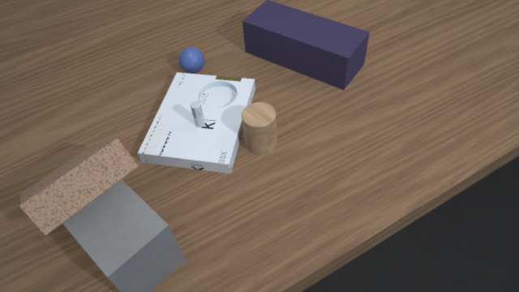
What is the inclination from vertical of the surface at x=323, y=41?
90°
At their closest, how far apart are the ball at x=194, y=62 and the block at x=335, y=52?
0.051 meters
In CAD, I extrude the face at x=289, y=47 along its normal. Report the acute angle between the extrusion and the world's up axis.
90°
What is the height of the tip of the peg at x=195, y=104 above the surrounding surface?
0.027 meters
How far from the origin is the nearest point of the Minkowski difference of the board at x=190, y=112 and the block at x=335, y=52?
0.046 meters
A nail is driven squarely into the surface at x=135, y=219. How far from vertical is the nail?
0°
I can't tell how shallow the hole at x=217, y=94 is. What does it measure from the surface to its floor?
0.007 meters
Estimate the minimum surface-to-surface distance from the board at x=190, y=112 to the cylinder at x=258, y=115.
0.006 meters
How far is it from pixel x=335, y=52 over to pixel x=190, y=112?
0.159 meters
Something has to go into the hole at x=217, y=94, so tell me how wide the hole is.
0.041 meters
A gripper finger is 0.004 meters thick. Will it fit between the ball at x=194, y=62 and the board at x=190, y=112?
yes
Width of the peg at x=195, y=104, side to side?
0.010 meters
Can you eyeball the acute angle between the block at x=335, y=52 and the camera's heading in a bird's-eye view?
52°
